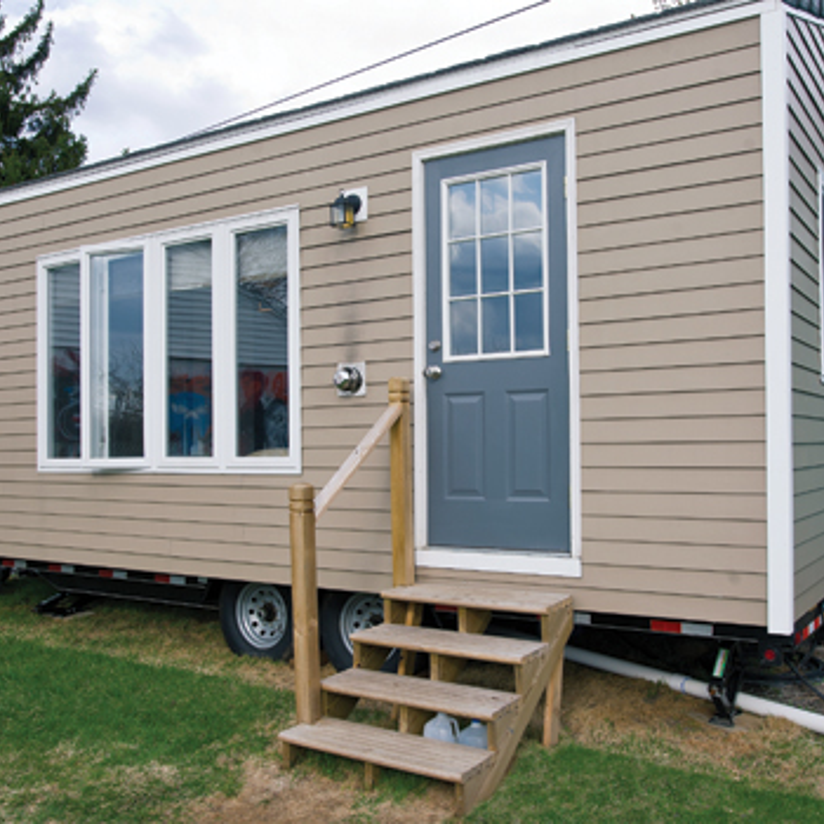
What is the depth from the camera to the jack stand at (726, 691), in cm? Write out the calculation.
Edge pixels: (735, 646), (720, 725)
Physical size across the view ≈ 33.2 cm
Size in pixels = √((735 − 720)² + (725 − 646)²) = 80 px
Focal length ≈ 870 px
Distance from the camera = focal length × physical size ÷ size in pixels = 870 × 33.2 ÷ 80 = 361.1 cm
